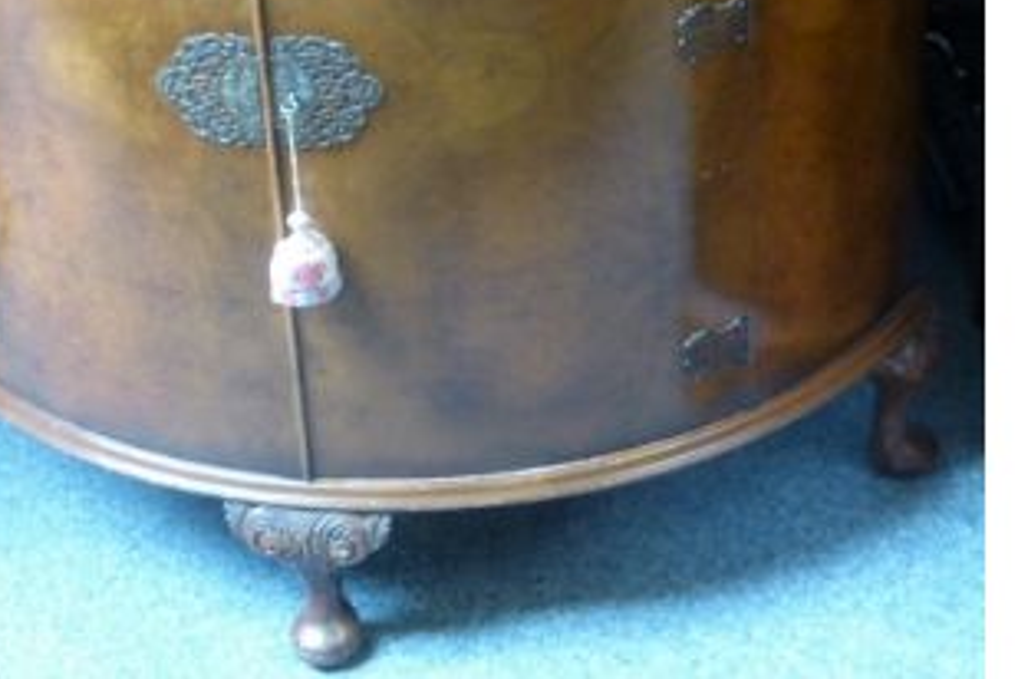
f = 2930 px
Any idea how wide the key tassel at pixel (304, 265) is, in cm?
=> 5.0 cm
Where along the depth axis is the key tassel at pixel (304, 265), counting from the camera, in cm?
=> 209.2 cm
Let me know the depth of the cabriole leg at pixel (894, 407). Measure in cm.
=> 241.4 cm
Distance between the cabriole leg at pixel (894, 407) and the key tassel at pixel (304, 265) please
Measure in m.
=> 0.595 m
